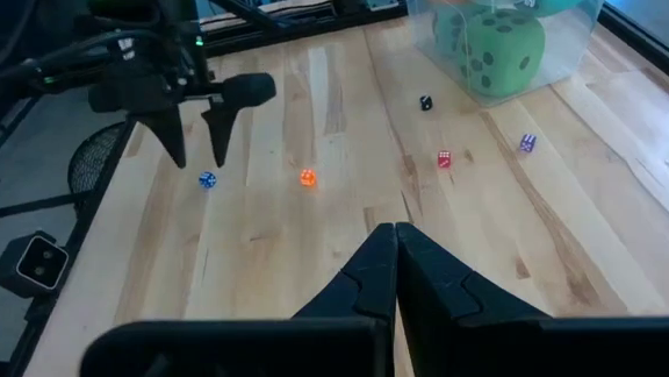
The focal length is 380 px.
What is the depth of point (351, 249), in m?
0.367
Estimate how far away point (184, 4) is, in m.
0.356
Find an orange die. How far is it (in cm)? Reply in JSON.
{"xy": [309, 173], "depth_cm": 43.3}
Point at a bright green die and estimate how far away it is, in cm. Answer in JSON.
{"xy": [502, 49], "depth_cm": 42.5}
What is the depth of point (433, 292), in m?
0.069
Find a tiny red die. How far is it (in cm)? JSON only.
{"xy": [443, 157], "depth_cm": 42.5}
